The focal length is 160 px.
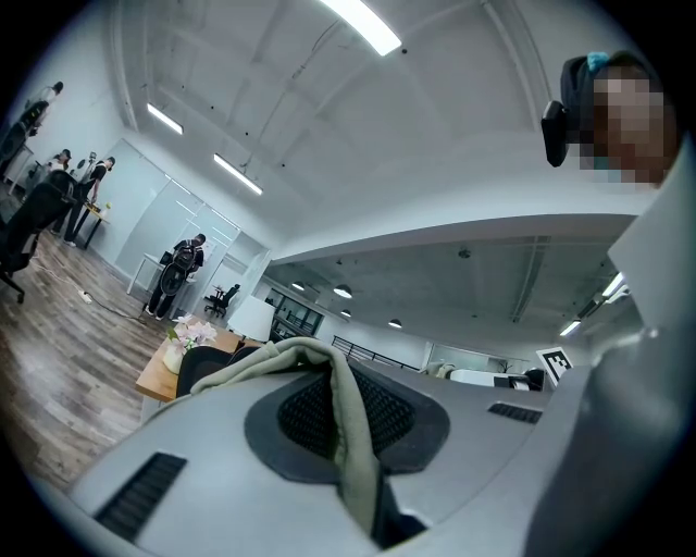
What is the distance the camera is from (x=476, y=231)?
3.334 ft

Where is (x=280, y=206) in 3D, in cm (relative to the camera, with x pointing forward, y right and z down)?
(410.3, -176.4, -199.9)

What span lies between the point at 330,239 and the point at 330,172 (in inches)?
62.60

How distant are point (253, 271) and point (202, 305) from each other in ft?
7.05

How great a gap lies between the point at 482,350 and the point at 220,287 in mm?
8703

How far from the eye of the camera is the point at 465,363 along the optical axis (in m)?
5.13

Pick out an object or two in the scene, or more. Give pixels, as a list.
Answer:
- green cloth (355, 435)

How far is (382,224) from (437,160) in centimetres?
119.9

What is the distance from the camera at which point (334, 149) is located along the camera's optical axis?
2.39m

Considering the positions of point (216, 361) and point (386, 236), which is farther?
point (386, 236)

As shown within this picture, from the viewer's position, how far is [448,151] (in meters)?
1.58

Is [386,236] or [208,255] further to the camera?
[208,255]

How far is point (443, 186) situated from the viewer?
1.38 m

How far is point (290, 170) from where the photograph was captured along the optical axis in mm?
3114

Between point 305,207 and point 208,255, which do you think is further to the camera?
point 305,207

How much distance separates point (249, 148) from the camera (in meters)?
2.77

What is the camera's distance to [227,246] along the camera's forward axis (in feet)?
11.47

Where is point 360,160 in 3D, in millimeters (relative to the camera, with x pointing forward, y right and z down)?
(2417, 268, -2011)
